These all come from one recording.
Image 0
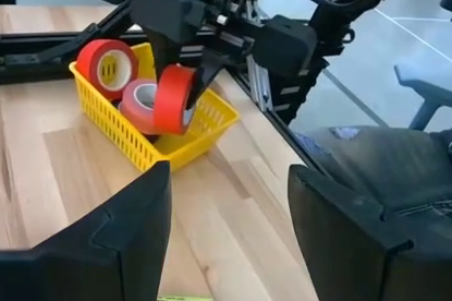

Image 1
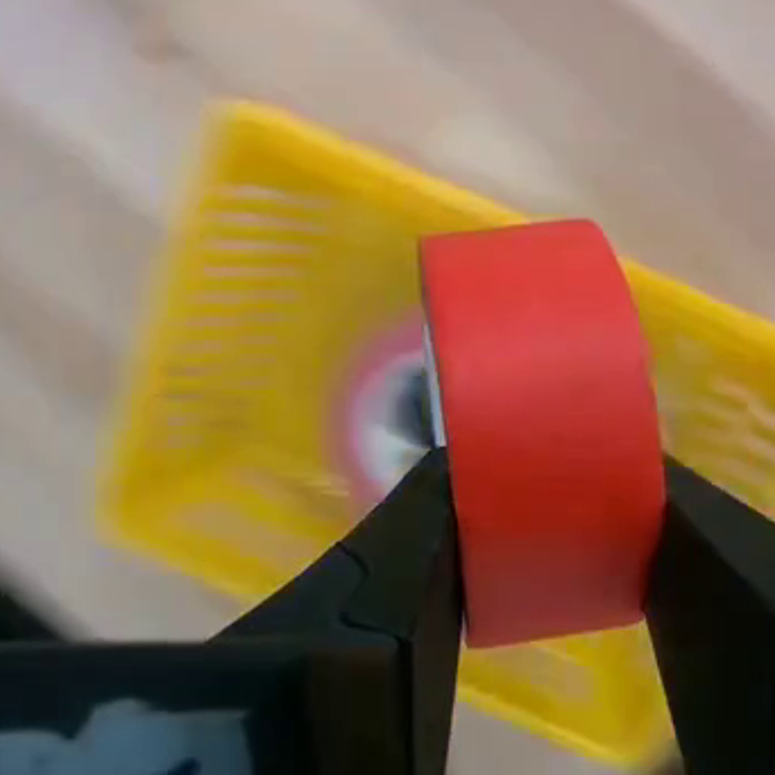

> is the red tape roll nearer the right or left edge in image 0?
left
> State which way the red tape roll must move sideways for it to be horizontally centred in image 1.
left
